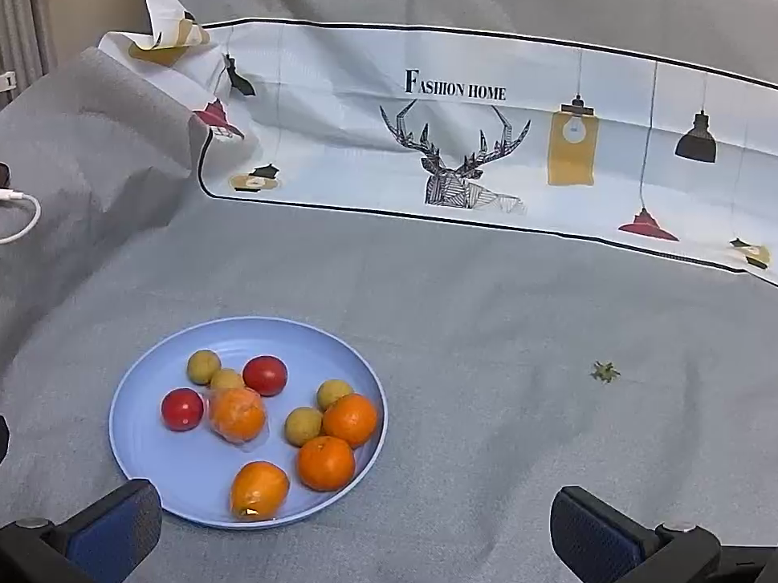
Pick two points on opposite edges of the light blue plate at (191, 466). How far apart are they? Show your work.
Real span ~ 19.9 cm
Edge pixels: (109, 423), (386, 423)
Span in pixels = 386 - 109 = 277 px
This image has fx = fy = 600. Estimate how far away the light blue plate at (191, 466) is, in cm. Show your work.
Depth = focal length * real span / span in pixels = 600 * 19.9 / 277 = 43.1 cm
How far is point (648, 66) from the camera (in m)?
0.618
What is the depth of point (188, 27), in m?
0.583
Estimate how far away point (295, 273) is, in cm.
57.8
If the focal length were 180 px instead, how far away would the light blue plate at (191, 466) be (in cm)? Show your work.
Depth = focal length * real span / span in pixels = 180 * 19.9 / 277 = 12.9 cm
